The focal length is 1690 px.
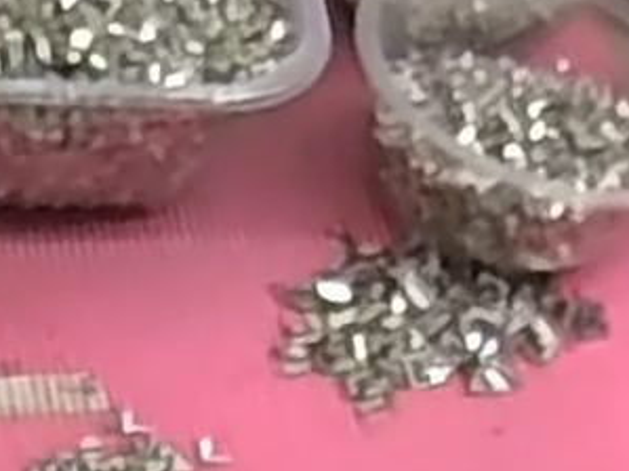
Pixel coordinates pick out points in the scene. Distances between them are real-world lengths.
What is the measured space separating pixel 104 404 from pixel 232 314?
5.6 centimetres

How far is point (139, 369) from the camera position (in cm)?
50.4

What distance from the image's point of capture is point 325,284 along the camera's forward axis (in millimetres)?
535

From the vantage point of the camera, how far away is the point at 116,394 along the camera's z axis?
496 mm

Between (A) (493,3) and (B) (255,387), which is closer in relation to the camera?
(B) (255,387)

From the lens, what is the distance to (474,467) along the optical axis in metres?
0.505

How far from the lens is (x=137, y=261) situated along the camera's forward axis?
53.4cm

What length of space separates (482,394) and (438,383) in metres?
0.013

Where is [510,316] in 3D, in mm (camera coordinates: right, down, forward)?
(60, 25, 543)

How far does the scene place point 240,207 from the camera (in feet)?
1.823

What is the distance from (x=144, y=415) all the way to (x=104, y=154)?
80 mm

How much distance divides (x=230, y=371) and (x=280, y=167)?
0.290 feet

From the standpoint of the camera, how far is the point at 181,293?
0.528 metres

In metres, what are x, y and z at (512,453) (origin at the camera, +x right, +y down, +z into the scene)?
(0.056, 0.063, 0.511)

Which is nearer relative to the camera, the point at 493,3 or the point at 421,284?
the point at 421,284

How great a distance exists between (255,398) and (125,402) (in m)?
0.039

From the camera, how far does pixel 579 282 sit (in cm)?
56.2

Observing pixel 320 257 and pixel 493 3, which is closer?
pixel 320 257

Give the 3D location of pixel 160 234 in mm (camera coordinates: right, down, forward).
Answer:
(-49, 0, 543)

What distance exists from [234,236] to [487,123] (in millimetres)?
87

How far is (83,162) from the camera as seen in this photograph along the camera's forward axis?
0.509 metres
